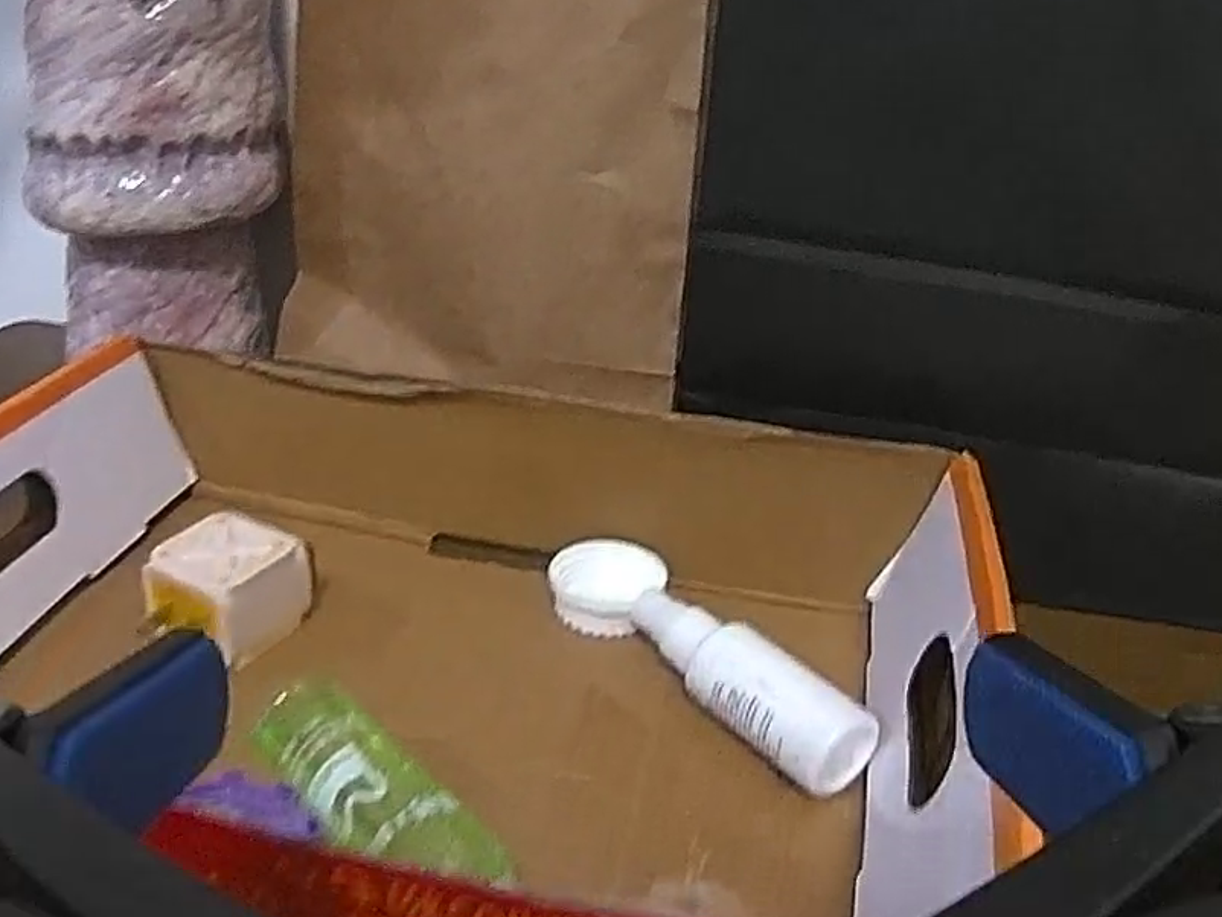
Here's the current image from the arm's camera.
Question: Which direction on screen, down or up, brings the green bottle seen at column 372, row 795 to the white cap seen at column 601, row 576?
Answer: up

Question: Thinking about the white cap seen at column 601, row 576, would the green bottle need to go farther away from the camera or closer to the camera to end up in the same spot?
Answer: farther

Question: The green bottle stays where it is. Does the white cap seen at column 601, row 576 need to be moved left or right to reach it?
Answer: left

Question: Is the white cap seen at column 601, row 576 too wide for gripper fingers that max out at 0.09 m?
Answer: no

